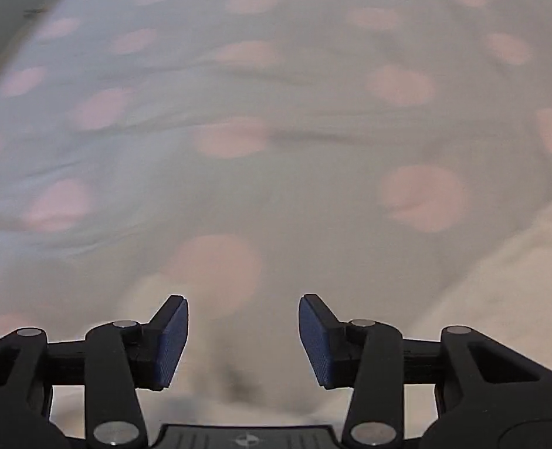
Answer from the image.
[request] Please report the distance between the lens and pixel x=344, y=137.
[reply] 39.8 cm.
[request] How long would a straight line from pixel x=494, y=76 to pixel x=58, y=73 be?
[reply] 57.4 cm.
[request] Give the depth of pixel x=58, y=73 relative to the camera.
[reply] 53.9 cm.
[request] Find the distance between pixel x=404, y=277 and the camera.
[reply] 31.1 cm.
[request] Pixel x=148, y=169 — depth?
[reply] 39.8 cm.
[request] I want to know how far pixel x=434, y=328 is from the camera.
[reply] 28.6 cm.
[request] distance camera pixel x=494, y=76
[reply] 43.8 cm.
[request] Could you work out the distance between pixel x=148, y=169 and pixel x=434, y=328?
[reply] 28.6 cm.
